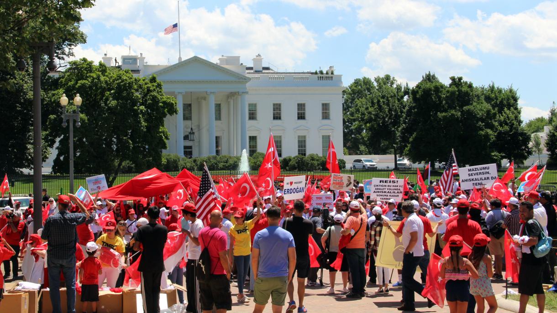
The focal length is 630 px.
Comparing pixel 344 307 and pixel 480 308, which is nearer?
pixel 480 308

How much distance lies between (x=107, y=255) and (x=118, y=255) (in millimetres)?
174

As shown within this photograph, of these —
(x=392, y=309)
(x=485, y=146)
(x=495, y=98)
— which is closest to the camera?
(x=392, y=309)

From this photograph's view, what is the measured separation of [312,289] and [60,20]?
7.64 meters

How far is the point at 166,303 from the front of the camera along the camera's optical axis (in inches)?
367

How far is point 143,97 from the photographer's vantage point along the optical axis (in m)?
40.6

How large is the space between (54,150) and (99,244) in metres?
60.0

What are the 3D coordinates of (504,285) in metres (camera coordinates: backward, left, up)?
(-11.67, -4.18, -2.39)

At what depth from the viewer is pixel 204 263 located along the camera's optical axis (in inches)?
322

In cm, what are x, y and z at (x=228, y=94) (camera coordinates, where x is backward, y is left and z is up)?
(-6297, 503, 617)

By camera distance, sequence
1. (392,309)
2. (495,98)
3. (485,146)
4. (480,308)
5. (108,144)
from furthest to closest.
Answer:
(495,98), (485,146), (108,144), (392,309), (480,308)

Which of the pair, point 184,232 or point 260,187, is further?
point 260,187

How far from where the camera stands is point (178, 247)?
33.7 ft

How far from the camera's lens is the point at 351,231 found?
10.6 meters

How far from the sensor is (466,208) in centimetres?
900

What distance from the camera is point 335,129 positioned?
223 feet

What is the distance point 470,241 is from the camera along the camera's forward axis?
29.7ft

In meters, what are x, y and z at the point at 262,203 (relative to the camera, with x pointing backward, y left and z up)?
(-14.62, 0.36, -1.08)

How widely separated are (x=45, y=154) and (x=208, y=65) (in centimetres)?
1795

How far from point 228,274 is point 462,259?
293 cm

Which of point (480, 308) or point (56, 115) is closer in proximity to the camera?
point (480, 308)

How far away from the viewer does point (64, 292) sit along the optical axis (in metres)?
9.30

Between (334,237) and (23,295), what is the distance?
5.47 m
